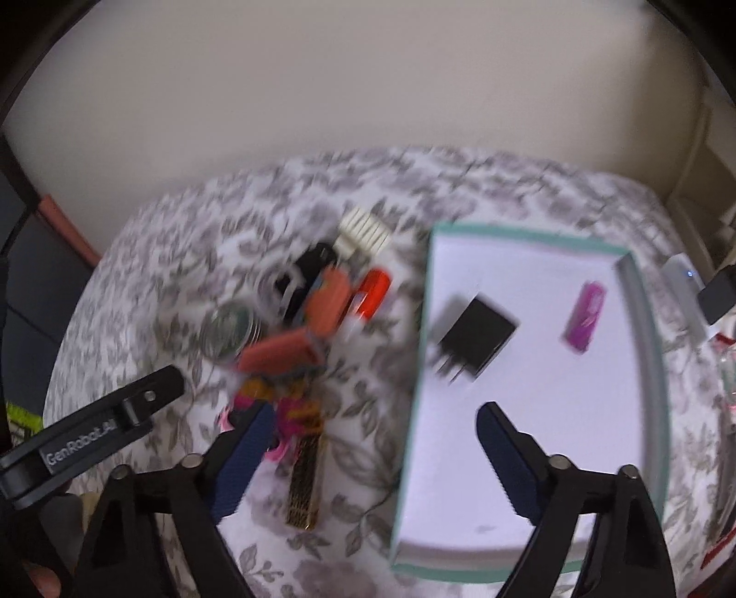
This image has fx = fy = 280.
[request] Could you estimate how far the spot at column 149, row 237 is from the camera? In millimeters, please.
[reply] 449
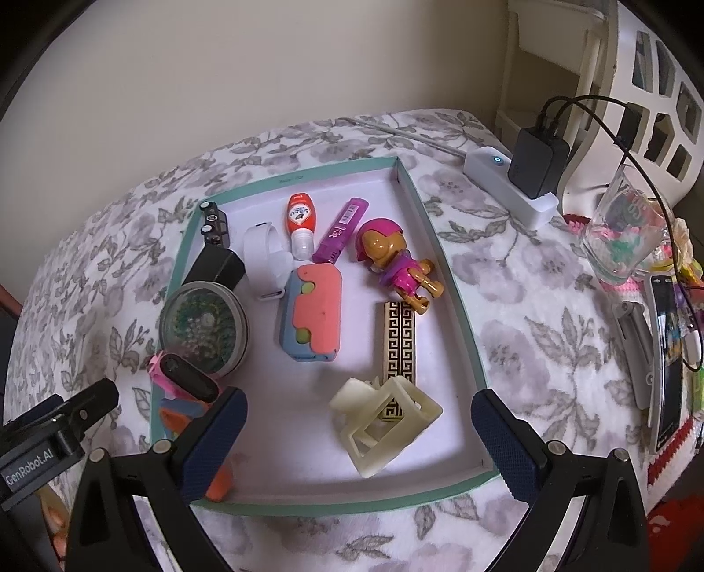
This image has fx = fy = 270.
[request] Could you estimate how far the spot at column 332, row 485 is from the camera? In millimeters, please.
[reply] 147
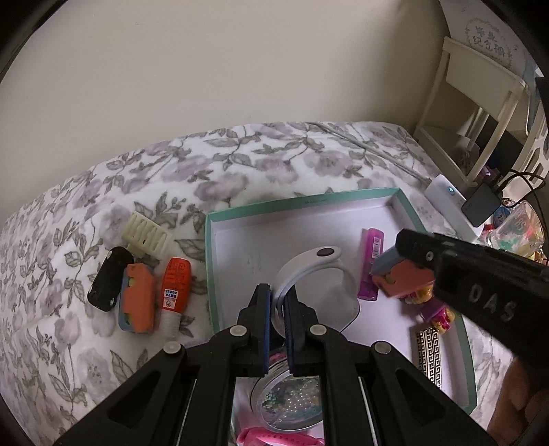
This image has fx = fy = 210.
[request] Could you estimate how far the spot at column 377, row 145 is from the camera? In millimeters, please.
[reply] 327
